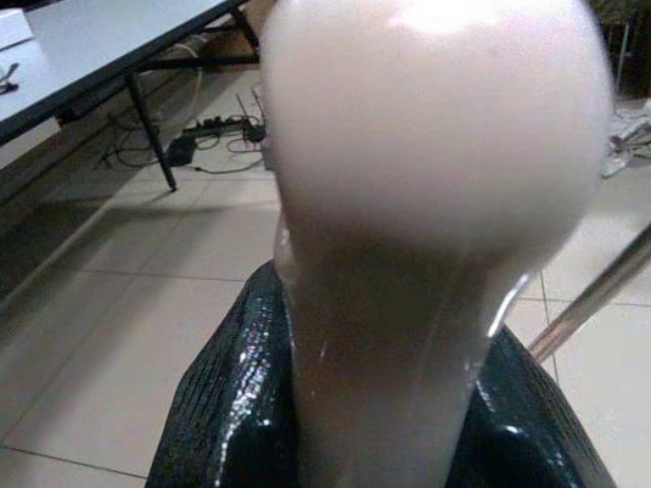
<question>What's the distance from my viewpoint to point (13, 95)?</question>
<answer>From the lens, point (13, 95) is about 24in away.</answer>
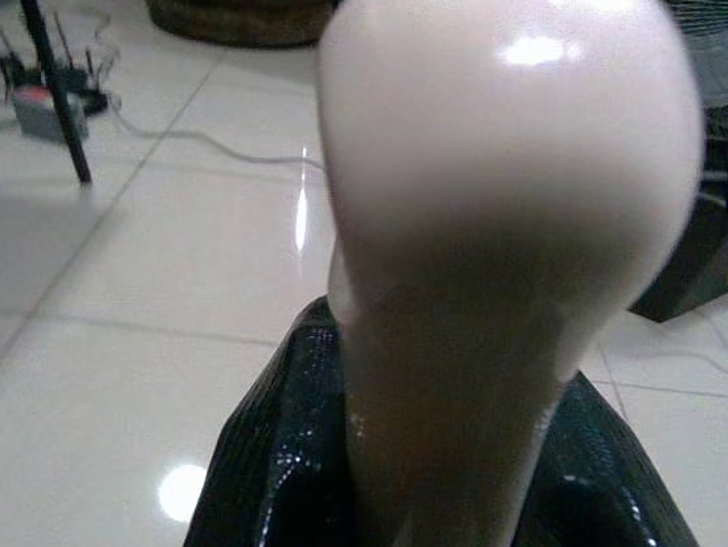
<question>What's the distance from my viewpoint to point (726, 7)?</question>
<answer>From the lens, point (726, 7) is about 31in away.</answer>
